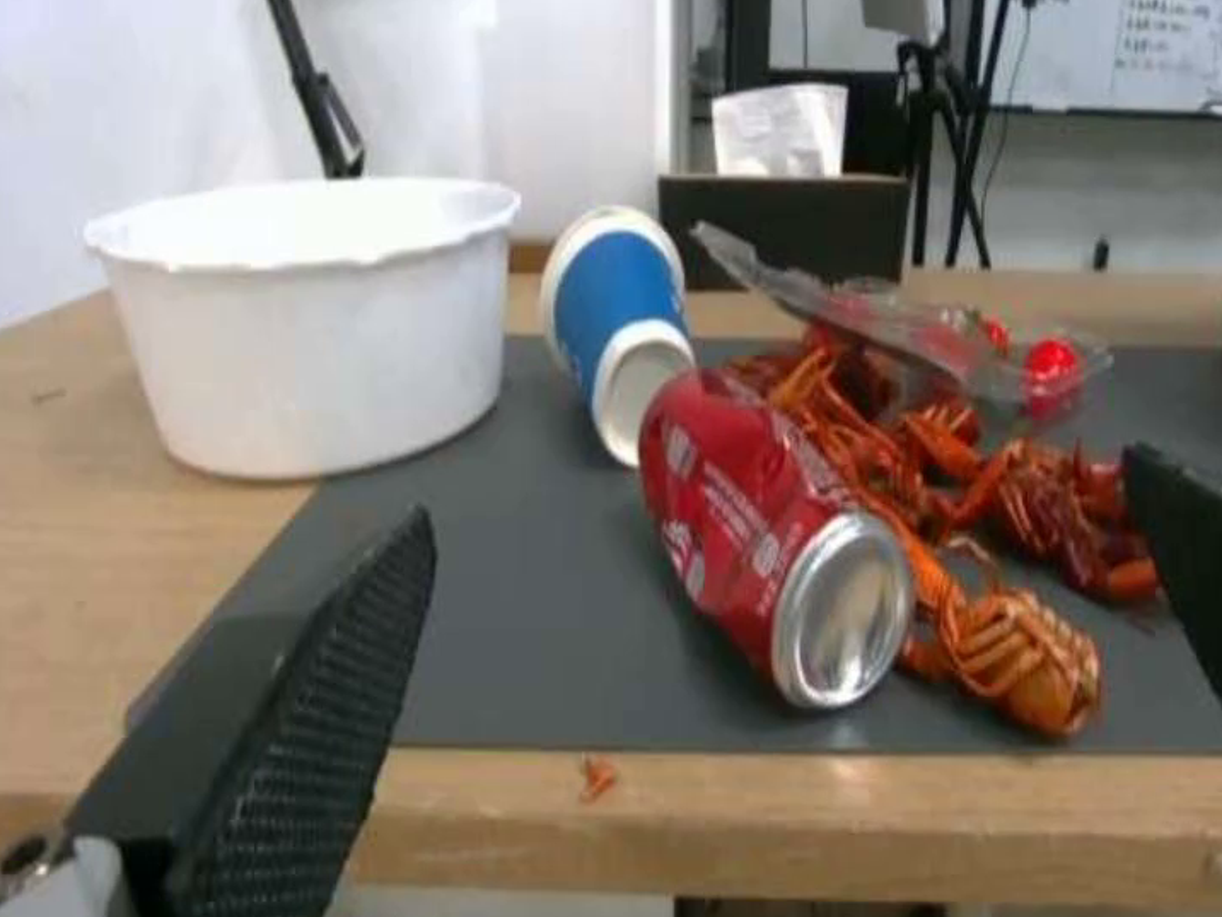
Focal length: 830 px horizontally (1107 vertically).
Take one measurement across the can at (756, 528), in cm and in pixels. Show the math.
True size ≈ 14.1 cm
Edges: (647, 411), (888, 669)
Apparent size = √((888 - 647)² + (669 - 411)²) = 353 px
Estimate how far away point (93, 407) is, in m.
0.508
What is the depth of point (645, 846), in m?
0.250
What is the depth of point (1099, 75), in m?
2.587
